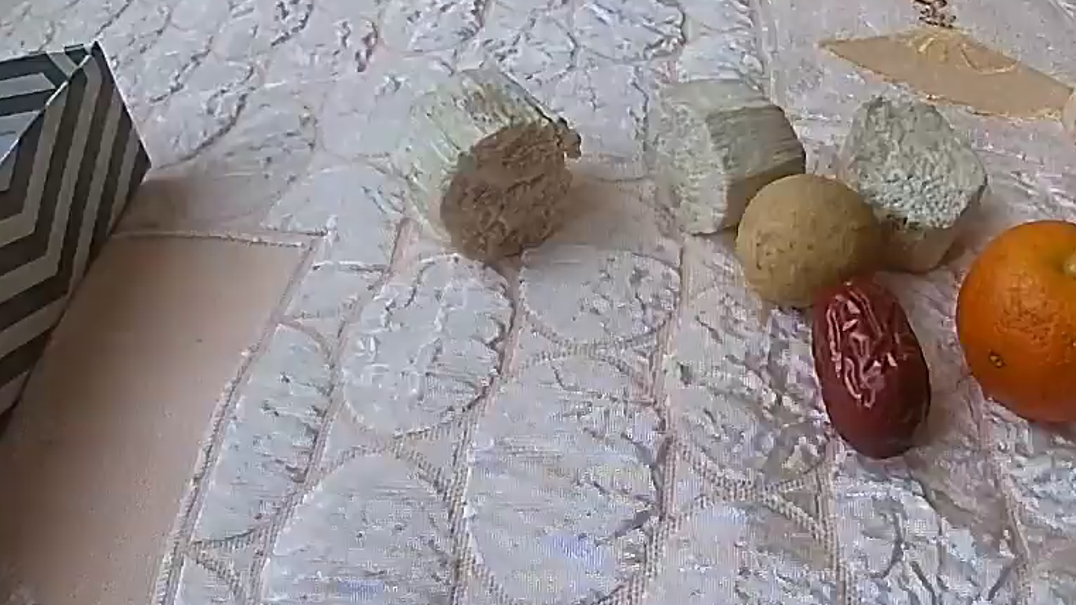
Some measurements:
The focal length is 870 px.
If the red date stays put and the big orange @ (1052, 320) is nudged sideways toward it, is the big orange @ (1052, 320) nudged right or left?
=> Left
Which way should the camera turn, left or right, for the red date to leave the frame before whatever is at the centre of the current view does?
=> Left
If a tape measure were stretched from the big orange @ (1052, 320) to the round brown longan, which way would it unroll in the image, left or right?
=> Left
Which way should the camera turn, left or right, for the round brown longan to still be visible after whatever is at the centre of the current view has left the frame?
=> Right
